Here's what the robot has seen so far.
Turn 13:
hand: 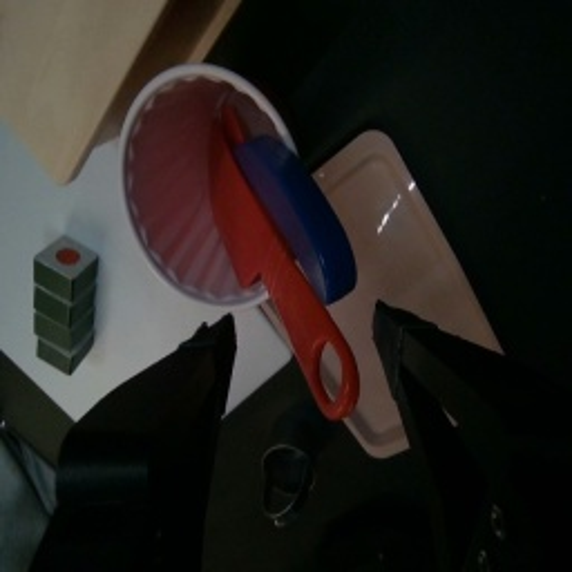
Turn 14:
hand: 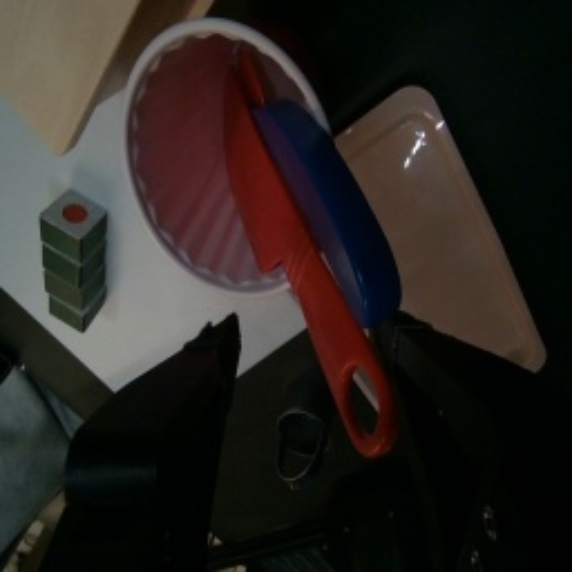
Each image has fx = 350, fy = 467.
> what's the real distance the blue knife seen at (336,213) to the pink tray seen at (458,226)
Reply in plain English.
The distance is about 175mm.
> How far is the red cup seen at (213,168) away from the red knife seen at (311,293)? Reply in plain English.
The distance is about 112mm.
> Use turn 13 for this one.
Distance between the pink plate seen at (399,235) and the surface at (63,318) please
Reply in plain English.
About 298mm apart.
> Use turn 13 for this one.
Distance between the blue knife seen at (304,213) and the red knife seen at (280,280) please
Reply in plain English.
roughly 39mm
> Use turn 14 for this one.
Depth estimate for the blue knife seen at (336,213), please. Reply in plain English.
Looks like 121mm.
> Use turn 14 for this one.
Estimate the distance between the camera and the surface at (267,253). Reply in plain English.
Close to 188mm.
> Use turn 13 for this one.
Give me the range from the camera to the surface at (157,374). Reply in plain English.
96mm or so.
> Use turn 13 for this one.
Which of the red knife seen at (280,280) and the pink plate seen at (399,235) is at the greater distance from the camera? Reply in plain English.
The pink plate sits farther back.
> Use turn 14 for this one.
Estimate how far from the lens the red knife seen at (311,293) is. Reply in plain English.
Close to 150mm.
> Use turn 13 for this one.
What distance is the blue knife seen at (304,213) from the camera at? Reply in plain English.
The depth is 143mm.
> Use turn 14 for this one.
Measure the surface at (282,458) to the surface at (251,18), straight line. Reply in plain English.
Around 290mm.
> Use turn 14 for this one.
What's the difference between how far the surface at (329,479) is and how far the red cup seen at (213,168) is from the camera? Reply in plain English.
About 202mm further away.
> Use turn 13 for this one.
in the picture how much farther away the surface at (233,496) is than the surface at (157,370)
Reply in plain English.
330mm behind.
